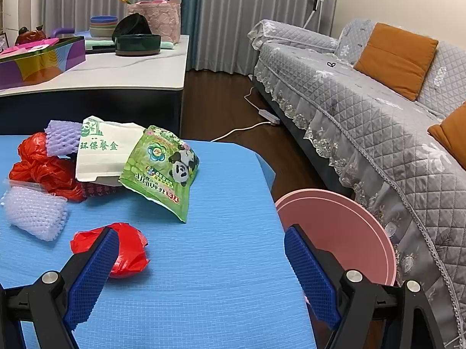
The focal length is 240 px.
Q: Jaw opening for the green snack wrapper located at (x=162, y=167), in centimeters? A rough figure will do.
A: 9cm
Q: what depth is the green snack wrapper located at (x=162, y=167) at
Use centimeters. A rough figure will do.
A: 31cm
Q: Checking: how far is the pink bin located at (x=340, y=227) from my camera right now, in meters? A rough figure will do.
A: 0.40m
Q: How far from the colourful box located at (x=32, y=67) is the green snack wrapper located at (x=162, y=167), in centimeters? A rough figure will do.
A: 36cm
